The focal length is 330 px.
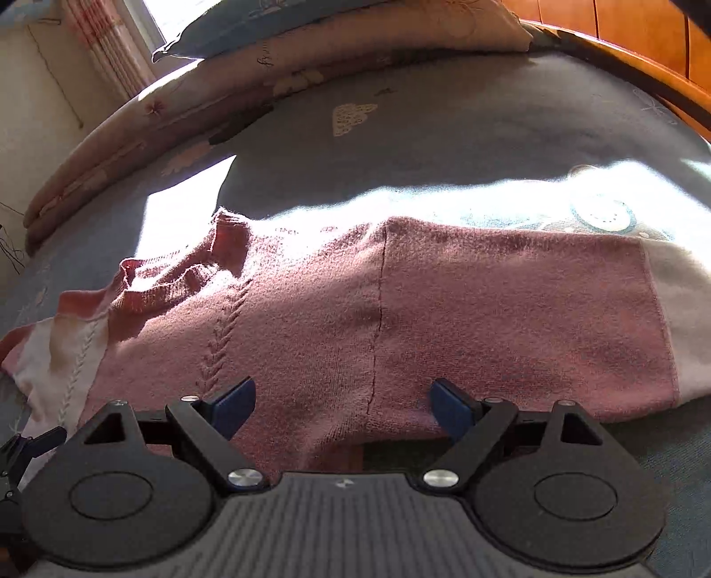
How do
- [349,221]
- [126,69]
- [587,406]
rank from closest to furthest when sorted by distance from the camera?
[587,406] → [349,221] → [126,69]

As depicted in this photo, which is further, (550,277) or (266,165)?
(266,165)

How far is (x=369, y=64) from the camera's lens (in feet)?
2.002

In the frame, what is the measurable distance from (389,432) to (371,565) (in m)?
0.123

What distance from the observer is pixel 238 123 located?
72.1cm

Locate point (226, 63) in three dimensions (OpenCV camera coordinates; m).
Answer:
(-0.280, -0.576, 0.598)

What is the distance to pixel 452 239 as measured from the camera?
0.809 ft

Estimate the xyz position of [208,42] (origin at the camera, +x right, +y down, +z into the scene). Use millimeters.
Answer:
(-318, -614, 541)

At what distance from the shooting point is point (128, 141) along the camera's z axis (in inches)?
29.51

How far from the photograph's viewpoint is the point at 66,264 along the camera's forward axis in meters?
0.525

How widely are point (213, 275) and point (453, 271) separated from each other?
0.713 feet

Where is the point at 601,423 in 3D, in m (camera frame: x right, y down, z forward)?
(0.133, 0.061, 0.125)

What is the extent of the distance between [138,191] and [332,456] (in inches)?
30.67

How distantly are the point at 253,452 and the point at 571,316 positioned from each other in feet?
0.693

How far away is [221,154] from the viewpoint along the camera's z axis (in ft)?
2.011

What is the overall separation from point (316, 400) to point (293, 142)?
1.589 feet

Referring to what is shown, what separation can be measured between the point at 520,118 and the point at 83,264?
79.2 cm

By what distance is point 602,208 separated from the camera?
23.3cm

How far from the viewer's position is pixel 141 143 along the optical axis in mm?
760

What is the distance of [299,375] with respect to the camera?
198 millimetres

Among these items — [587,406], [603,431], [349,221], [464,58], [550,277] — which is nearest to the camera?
[603,431]

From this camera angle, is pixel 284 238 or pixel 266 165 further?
pixel 266 165

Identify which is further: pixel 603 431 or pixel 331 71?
pixel 331 71
